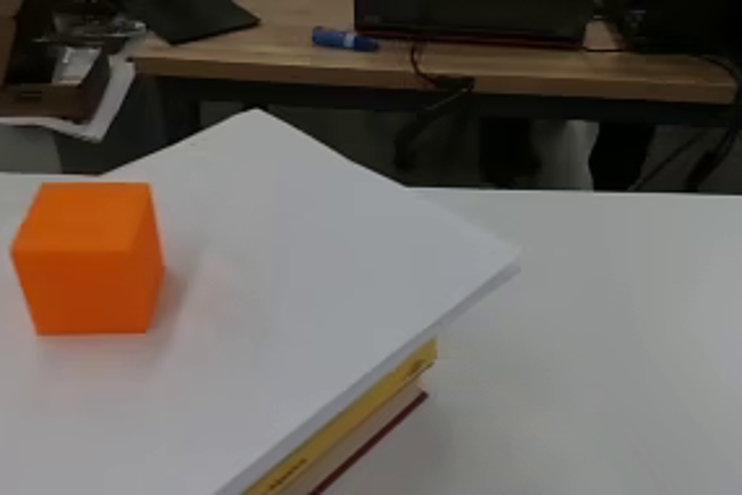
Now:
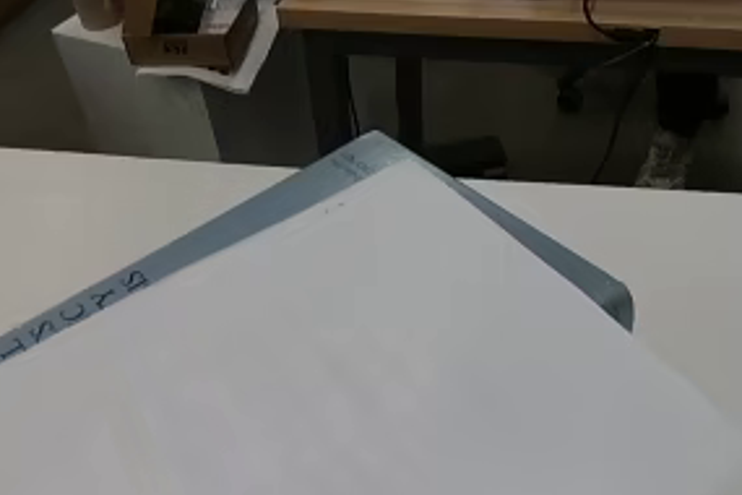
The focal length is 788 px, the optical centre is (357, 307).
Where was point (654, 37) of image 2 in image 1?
[471, 85]
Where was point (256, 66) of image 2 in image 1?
[110, 116]
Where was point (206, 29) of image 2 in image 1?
[60, 81]
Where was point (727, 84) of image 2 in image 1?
[539, 145]
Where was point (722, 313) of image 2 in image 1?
[530, 273]
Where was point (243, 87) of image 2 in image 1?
[97, 136]
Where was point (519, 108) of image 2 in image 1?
hidden
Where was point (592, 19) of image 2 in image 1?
[418, 69]
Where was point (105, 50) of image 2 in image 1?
out of view
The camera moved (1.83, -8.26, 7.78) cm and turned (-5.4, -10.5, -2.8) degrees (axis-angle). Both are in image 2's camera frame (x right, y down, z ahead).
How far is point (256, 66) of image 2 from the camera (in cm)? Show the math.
In image 1: (110, 116)
Lens distortion: small
Without the rotation = (110, 116) rotated by (5.4, 10.5, 2.8) degrees = (268, 36)
Disparity in y = 36 - 66 = -30 px
Pixels from centre = 36 - 307 = -271 px
Depth = (focal length * move down - pixels from centre * move ahead) / disparity = (788 * (-8.26) - (-271) * 7.78) / (-30) = (-6508.88 - (-2108.38)) / (-30) = -4400.5 / (-30) = 146.7 cm
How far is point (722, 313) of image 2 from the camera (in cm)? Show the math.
In image 1: (530, 273)
Lens distortion: small
Without the rotation = (530, 273) rotated by (5.4, 10.5, 2.8) degrees = (695, 206)
Disparity in y = 206 - 313 = -107 px
Pixels from centre = 206 - 307 = -101 px
Depth = (focal length * move down - pixels from centre * move ahead) / disparity = (788 * (-8.26) - (-101) * 7.78) / (-107) = (-6508.88 - (-785.78)) / (-107) = -5723.1 / (-107) = 53.5 cm
